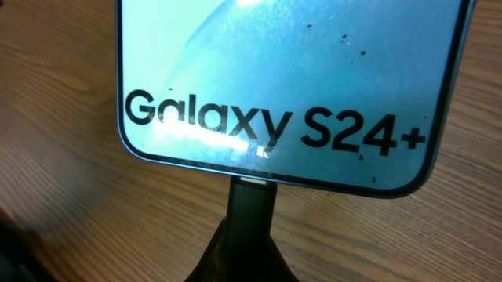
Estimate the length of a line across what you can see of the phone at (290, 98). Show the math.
Actual span ≈ 7.2 cm
Endpoints: (118, 98), (449, 98)
Span in the image = 449 − 118 = 331 px
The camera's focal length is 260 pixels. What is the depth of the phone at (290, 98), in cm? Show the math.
Depth = focal length × actual span ÷ span in the image = 260 × 7.2 ÷ 331 = 5.7 cm
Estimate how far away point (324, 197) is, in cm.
21.4
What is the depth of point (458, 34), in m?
0.047
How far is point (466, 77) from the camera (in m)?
0.202
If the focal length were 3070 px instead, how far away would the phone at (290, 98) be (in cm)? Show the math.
Depth = focal length × actual span ÷ span in the image = 3070 × 7.2 ÷ 331 = 66.8 cm
